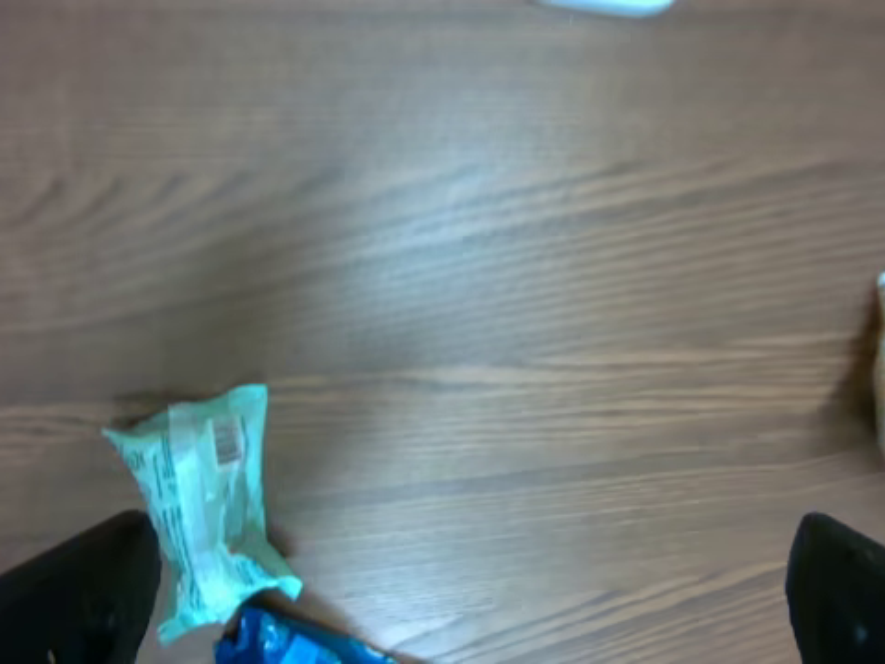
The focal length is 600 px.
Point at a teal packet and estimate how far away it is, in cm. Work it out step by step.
Location: (190, 452)
Edge pixels: (183, 404), (237, 605)
Span in pixels = sqrt((237 - 183)^2 + (605 - 404)^2) = 208 px
Real span: about 11.6 cm
Distance from the camera = focal length * real span / span in pixels = 600 * 11.6 / 208 = 33.5 cm
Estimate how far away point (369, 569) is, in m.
0.373
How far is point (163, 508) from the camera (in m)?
0.309
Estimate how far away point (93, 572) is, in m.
0.079
